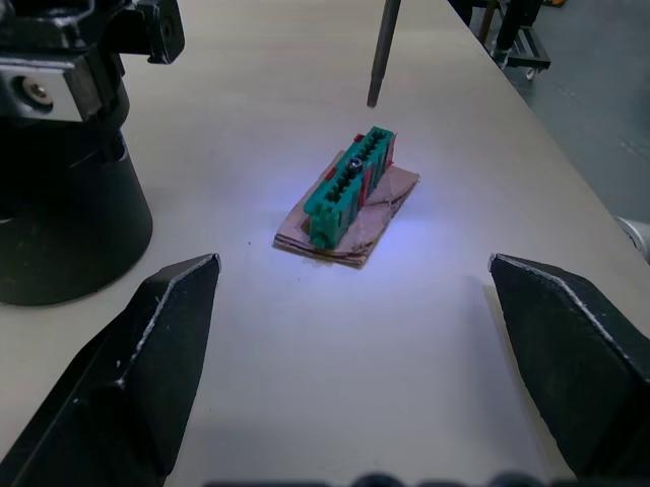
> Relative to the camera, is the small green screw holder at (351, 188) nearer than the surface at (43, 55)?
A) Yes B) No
B) No
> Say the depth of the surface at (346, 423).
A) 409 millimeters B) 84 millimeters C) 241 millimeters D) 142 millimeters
B) 84 millimeters
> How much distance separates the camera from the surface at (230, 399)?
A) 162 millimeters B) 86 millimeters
B) 86 millimeters
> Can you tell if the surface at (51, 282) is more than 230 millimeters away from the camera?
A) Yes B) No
B) No
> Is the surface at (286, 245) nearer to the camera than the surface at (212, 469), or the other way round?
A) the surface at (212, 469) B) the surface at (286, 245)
A) the surface at (212, 469)
